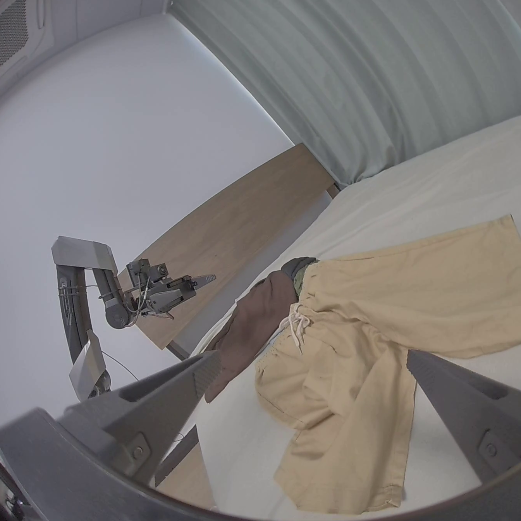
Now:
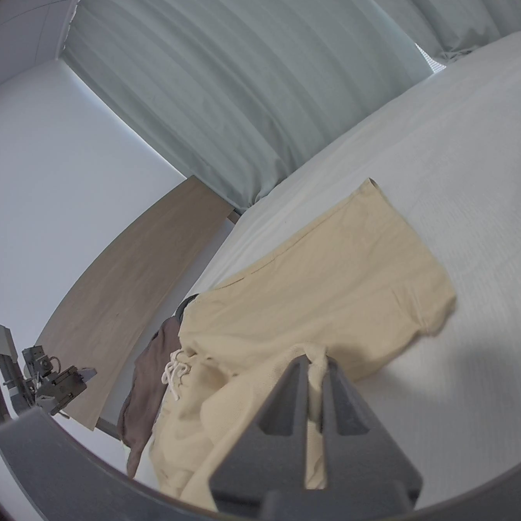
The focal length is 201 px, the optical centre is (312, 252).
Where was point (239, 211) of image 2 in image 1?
[339, 186]
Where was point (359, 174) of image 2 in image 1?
[493, 201]
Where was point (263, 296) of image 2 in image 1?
[407, 281]
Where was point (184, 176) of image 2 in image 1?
[292, 142]
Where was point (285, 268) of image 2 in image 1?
[425, 263]
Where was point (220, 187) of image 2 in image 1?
[326, 159]
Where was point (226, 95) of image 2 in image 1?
[350, 73]
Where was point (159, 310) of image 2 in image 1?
[253, 259]
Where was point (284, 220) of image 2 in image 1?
[409, 215]
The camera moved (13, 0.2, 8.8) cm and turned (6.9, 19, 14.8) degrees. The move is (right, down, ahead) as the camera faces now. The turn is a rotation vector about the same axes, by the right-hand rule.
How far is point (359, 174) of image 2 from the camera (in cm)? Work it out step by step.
Same point in image 1: (493, 201)
Lens distortion: too large to triangulate
Estimated depth ≈ 35.6 cm
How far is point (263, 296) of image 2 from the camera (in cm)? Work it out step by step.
Same point in image 1: (407, 281)
Lens distortion: too large to triangulate
Estimated depth ≈ 26.4 cm
